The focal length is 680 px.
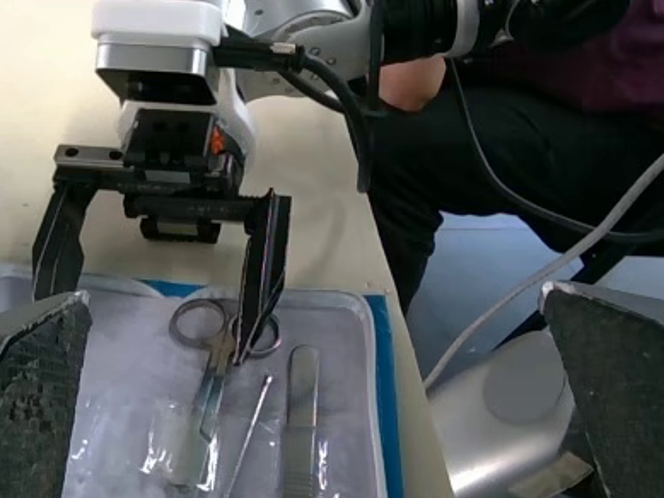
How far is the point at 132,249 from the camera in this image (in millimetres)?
303

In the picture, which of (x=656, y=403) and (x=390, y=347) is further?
(x=390, y=347)

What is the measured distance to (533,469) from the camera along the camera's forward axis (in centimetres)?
40.8

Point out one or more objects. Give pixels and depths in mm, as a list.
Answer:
- blue surgical instrument pack [222, 466]: 215 mm

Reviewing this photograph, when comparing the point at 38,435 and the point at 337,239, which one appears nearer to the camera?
the point at 38,435

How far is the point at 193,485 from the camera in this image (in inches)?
8.19

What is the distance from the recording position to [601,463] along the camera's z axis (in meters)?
0.091

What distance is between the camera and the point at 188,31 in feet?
0.698

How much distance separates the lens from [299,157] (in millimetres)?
386

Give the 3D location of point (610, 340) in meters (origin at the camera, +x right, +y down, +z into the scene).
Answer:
(0.035, 0.012, 0.091)

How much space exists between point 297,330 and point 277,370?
24mm

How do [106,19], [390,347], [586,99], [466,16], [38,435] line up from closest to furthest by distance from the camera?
[38,435], [106,19], [390,347], [466,16], [586,99]

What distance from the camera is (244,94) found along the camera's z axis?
0.343 metres

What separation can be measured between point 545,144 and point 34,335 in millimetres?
933

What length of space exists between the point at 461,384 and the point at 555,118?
1.947 ft

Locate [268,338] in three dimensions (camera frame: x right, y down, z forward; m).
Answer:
(-0.025, 0.035, 0.261)

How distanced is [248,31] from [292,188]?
86 mm

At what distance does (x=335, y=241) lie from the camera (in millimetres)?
328
